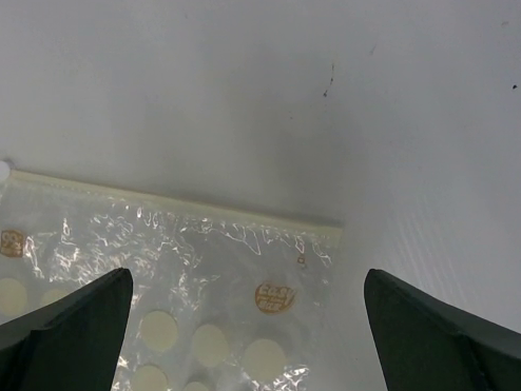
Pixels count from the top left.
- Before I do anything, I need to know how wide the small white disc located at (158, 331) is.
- 3.0 centimetres
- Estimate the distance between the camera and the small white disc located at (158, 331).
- 30.6 centimetres
